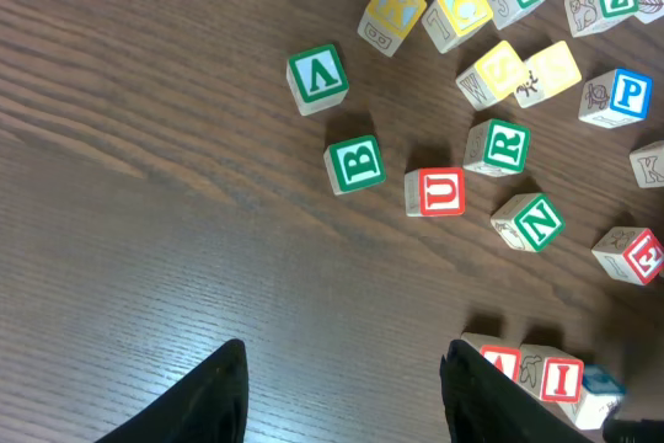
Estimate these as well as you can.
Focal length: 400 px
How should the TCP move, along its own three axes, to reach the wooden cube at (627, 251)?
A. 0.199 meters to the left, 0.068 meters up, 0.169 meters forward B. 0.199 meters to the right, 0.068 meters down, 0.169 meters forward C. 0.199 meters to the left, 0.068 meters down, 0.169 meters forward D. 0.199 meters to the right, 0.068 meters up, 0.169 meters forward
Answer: B. 0.199 meters to the right, 0.068 meters down, 0.169 meters forward
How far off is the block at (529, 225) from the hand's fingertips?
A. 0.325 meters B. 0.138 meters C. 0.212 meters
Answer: C. 0.212 meters
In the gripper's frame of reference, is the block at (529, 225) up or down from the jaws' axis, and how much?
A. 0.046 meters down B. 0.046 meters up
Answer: A. 0.046 meters down
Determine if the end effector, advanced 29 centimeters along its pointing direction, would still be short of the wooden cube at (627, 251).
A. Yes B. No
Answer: B. No
